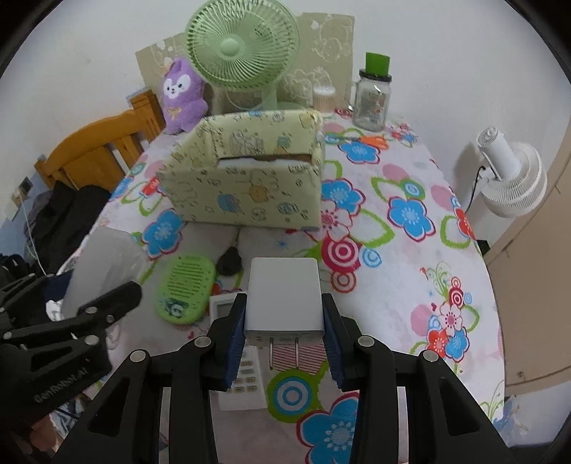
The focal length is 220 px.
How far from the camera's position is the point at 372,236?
0.886 ft

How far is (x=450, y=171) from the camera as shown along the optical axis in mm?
620

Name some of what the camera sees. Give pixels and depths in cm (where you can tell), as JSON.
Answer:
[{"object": "white plug adapter", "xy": [283, 294], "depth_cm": 10.8}, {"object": "white remote", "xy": [249, 398], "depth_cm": 16.1}, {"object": "white fan", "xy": [510, 178]}, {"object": "black key fob", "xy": [229, 263], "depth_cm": 25.9}, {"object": "green perforated case", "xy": [185, 290], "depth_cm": 23.8}]

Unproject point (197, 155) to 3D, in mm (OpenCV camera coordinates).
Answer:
(-133, -137, 299)

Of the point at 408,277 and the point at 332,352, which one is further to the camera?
the point at 408,277

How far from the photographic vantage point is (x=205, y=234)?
0.960 feet

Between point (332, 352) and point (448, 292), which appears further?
point (448, 292)

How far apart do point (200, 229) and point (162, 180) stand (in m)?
0.090

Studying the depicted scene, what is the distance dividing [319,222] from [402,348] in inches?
6.83

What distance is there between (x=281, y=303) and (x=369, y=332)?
149mm

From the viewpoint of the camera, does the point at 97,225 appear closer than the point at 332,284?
No

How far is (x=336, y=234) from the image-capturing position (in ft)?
0.907

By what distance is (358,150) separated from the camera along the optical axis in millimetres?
383

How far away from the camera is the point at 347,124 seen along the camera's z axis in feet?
1.480

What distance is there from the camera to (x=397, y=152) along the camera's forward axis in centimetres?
37.9

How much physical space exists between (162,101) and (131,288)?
0.658m

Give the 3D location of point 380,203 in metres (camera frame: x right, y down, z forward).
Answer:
(0.144, -0.061, 0.302)

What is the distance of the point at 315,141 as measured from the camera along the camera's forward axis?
237 millimetres
